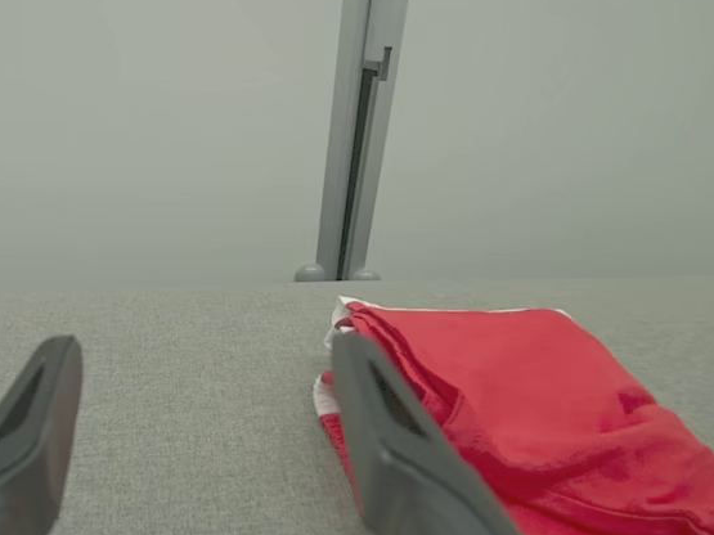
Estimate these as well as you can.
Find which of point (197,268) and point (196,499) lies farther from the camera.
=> point (197,268)
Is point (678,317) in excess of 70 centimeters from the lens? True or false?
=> false
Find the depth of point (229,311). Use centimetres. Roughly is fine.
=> 43 centimeters
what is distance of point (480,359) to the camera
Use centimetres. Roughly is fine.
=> 30 centimeters
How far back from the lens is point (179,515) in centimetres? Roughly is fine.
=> 25 centimeters
